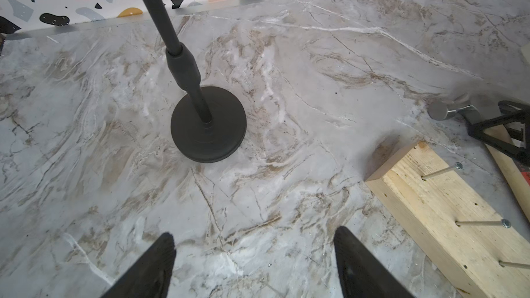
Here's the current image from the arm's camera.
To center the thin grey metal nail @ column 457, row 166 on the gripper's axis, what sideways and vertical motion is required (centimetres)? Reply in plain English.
To center the thin grey metal nail @ column 457, row 166 on the tool axis, the gripper moves 20.4 centimeters to the right and 2.7 centimeters down.

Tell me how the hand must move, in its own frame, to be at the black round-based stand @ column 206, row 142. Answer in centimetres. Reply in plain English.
The hand-frame displacement from the fingertips to the black round-based stand @ column 206, row 142 is 5.6 centimeters to the left, 5.0 centimeters down and 17.7 centimeters forward.

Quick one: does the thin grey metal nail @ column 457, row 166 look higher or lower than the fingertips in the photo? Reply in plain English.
The thin grey metal nail @ column 457, row 166 is higher in the photo.

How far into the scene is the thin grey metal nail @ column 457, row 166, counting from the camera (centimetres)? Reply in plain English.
The image puts the thin grey metal nail @ column 457, row 166 at a depth of 19.1 centimeters.

